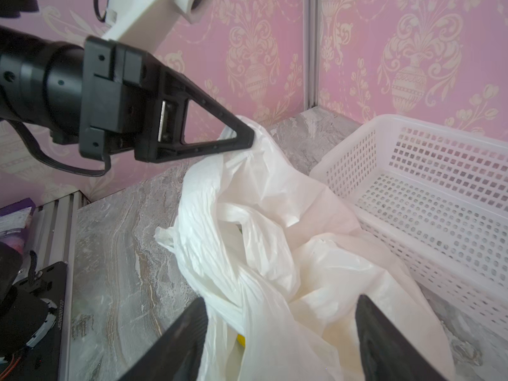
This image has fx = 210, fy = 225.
Would the white perforated basket at [484, 199] appear on the left or right if this photo were shown mirrored?
left
Should a planner that only sees the right half of the picture be able to grasp the white perforated basket at [484, 199]?
yes
